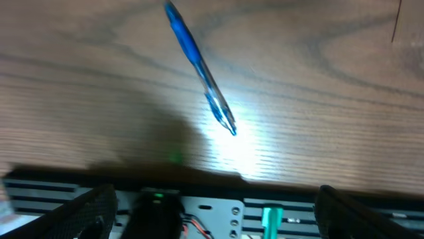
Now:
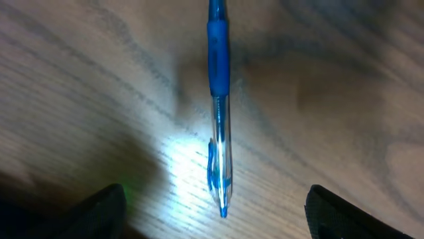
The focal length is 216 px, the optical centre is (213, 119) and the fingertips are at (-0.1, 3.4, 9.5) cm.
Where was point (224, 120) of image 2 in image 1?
[206, 75]
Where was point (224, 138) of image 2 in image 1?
[211, 86]
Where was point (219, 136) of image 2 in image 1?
[207, 86]
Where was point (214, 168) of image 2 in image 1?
[214, 107]
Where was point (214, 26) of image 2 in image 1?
[174, 24]
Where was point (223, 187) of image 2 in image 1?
[225, 116]
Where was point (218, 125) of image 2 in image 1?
[203, 80]
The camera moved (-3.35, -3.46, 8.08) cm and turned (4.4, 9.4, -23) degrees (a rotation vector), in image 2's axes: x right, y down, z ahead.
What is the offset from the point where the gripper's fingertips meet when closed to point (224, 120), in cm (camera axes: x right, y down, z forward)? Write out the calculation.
In image 1: (206, 75)
Lens distortion: small
Without the rotation = (206, 75) rotated by (-4.4, -9.4, 23) degrees = (186, 85)
Shift in x = 186 − 224 = -38 px
Pixels from centre = 186 − 213 = -27 px
Depth = (focal length × move right − pixels from centre × move ahead) / shift = (216 × (-3.35) − (-27) × 8.08) / (-38) = (-723.6 − (-218.16)) / (-38) = -505.44 / (-38) = 13.3 cm
Right of the camera = (x − centre x) × depth / focal length = (224 − 213) × 13.3 / 216 = 0.7 cm
Down from the camera = (y − centre y) × depth / focal length = (120 − 119) × 13.3 / 216 = 0.1 cm
From the fingertips = (right, down, depth) − fingertips = (0.7, 0.1, 13.3) − (-0.1, 3.4, 9.5) = (0.8, -3.3, 3.8) cm
Between the fingers? no
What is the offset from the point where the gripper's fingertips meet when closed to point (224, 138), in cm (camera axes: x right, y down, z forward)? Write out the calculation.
In image 1: (211, 86)
Lens distortion: small
Without the rotation = (211, 86) rotated by (-4.4, -9.4, 23) degrees = (186, 97)
Shift in y = 97 − 138 = -41 px
Pixels from centre = 97 − 119 = -22 px
Depth = (focal length × move down − pixels from centre × move ahead) / shift = (216 × (-3.46) − (-22) × 8.08) / (-41) = (-747.36 − (-177.76)) / (-41) = -569.6 / (-41) = 13.9 cm
Right of the camera = (x − centre x) × depth / focal length = (224 − 213) × 13.9 / 216 = 0.7 cm
Down from the camera = (y − centre y) × depth / focal length = (138 − 119) × 13.9 / 216 = 1.2 cm
From the fingertips = (right, down, depth) − fingertips = (0.7, 1.2, 13.9) − (-0.1, 3.4, 9.5) = (0.8, -2.2, 4.4) cm
Between the fingers? no
